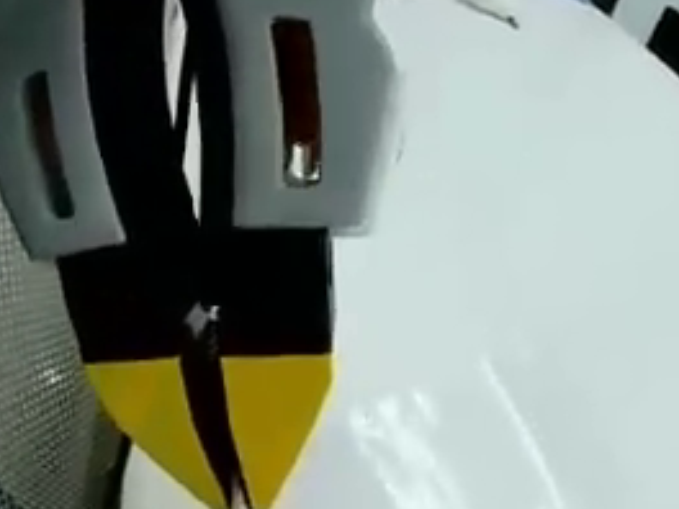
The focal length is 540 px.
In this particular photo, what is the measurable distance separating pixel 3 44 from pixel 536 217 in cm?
36.4

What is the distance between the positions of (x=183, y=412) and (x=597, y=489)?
0.22m

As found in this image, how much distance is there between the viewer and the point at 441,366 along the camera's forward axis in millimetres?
254

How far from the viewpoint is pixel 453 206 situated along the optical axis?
354mm

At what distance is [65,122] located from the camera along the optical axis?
0.277ft

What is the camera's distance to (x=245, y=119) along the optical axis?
0.279 feet

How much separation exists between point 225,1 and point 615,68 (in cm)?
102.4

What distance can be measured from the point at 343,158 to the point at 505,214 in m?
0.30

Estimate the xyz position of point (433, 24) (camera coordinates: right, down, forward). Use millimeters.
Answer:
(128, -292, 643)

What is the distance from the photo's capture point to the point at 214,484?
11.3 centimetres

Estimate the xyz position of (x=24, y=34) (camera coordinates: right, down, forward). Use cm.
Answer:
(-5.3, -4.1, 7.8)

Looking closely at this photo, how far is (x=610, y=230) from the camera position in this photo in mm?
414

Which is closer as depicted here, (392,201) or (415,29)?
(392,201)

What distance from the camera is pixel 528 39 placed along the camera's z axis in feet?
2.52

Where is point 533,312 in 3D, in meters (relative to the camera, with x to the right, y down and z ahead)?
(0.116, 0.032, 0.306)

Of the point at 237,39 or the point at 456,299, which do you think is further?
the point at 456,299

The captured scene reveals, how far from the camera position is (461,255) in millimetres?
319

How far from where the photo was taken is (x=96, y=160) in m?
0.09

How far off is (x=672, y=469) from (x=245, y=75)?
314 mm

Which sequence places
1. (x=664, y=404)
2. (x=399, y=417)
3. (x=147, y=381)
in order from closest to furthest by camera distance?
(x=147, y=381)
(x=399, y=417)
(x=664, y=404)

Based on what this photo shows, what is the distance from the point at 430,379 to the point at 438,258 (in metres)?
0.09

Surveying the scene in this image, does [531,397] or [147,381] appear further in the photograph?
[531,397]

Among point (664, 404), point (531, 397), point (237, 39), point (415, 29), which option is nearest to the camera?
point (237, 39)
